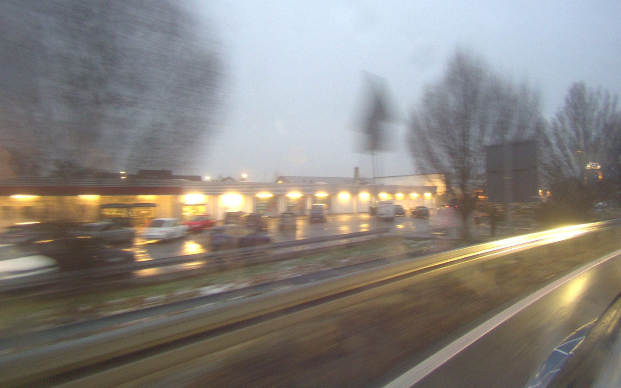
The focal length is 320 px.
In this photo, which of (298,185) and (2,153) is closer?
(2,153)

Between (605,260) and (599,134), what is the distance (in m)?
14.4

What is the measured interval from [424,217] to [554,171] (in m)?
21.2

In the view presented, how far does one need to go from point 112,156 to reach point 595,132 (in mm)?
24933

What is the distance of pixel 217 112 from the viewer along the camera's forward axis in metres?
5.81

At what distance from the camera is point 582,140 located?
1789 cm

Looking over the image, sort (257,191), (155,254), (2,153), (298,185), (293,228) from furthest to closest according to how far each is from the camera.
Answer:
(298,185)
(257,191)
(293,228)
(155,254)
(2,153)

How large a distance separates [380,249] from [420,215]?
23.8m

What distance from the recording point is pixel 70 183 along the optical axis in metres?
4.39

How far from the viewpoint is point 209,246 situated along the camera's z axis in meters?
15.7

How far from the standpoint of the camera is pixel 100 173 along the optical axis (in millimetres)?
4569

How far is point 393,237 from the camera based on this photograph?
22.7 m

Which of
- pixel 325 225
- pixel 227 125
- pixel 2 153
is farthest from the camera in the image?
pixel 325 225

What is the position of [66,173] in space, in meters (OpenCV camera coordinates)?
(-3.31, -0.23, 4.42)

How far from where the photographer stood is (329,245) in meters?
18.4

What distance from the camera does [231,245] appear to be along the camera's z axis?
15952 mm

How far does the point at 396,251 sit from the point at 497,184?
29.5ft

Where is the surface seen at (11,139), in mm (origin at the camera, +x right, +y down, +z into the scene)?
(-3297, -541, 3584)

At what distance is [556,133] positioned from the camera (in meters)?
20.1

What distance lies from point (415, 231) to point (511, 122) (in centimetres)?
1533

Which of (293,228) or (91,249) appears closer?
(91,249)

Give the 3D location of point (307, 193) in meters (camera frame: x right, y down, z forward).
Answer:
(0.16, 0.45, 48.25)

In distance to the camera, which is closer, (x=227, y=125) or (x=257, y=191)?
(x=227, y=125)
